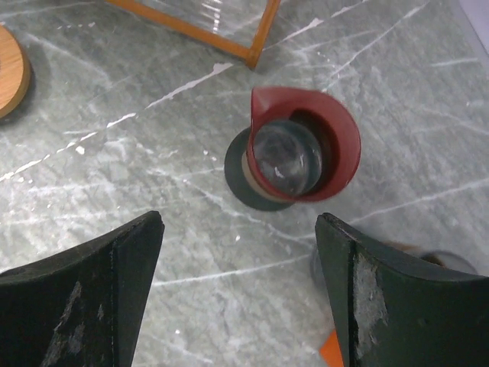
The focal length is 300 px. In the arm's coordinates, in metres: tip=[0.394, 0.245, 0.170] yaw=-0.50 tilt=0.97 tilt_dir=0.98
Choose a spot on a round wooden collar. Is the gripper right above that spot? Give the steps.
Round wooden collar: at (14, 61)
Spot straight below the gripper: (227, 211)
Error right in the image ≈ -0.195 m
Error up in the image ≈ 0.134 m
Image right, in the arm's axes = (cos(yaw), sin(yaw)) = (cos(-0.50), sin(-0.50)) = (0.878, -0.479)
Image up, in the arm's axes = (-sin(yaw), cos(yaw)) = (0.479, 0.878)
Move = error right × image right + error up × image up = -0.195 × (0.878, -0.479) + 0.134 × (0.479, 0.878) = (-0.107, 0.211) m
New position = tip + move = (0.394, 0.245) + (-0.107, 0.211) = (0.287, 0.456) m
Distance to move = √((-0.107)² + 0.211²) = 0.237 m
Lined up (within 0.02 m)? 0.237 ≥ 0.02, so no
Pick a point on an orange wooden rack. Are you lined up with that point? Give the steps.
Orange wooden rack: at (250, 53)
Spot straight below the gripper: (227, 211)
Error right in the image ≈ 0.019 m
Error up in the image ≈ 0.151 m
Image right, in the arm's axes = (cos(yaw), sin(yaw)) = (cos(-0.50), sin(-0.50)) = (0.878, -0.479)
Image up, in the arm's axes = (-sin(yaw), cos(yaw)) = (0.479, 0.878)
Move = error right × image right + error up × image up = 0.019 × (0.878, -0.479) + 0.151 × (0.479, 0.878) = (0.089, 0.123) m
New position = tip + move = (0.394, 0.245) + (0.089, 0.123) = (0.483, 0.368) m
Distance to move = √(0.089² + 0.123²) = 0.152 m
Lined up (within 0.02 m)? 0.152 ≥ 0.02, so no
